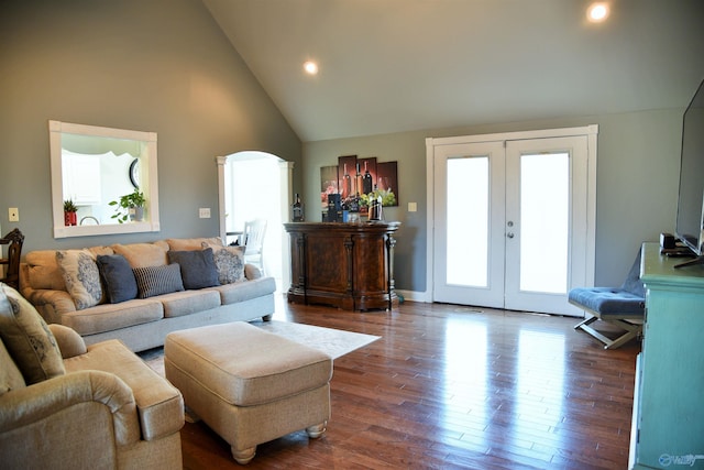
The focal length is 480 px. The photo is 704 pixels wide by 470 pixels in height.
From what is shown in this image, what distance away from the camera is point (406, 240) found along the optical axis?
6250mm

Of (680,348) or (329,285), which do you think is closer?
(680,348)

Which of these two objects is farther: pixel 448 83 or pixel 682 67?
pixel 448 83

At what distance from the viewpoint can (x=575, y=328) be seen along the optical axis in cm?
468

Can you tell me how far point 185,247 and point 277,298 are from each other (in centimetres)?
191

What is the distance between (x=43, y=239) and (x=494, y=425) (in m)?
3.98

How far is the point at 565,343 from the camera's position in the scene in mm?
4281

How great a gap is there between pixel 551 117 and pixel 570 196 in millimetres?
895

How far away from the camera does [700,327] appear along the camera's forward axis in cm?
188

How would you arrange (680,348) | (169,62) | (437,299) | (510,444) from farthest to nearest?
(437,299) > (169,62) > (510,444) > (680,348)

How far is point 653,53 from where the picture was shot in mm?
4301

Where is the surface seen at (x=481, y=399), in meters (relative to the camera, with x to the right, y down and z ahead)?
(0.84, 1.07, 3.11)

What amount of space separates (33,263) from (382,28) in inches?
154

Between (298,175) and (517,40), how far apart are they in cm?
357

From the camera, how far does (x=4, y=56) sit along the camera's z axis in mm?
3891

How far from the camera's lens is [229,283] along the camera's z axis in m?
4.95

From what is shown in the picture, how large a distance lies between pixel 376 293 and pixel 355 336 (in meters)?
1.17

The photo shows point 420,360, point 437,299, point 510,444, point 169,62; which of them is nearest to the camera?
point 510,444

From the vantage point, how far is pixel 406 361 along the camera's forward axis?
3.86 metres

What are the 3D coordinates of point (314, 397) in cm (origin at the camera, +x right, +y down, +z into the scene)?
(-20, 87, 256)

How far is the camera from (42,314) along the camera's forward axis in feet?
12.4

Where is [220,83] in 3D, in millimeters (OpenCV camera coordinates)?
(-1580, -1824, 5742)

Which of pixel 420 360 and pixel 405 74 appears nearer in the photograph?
pixel 420 360
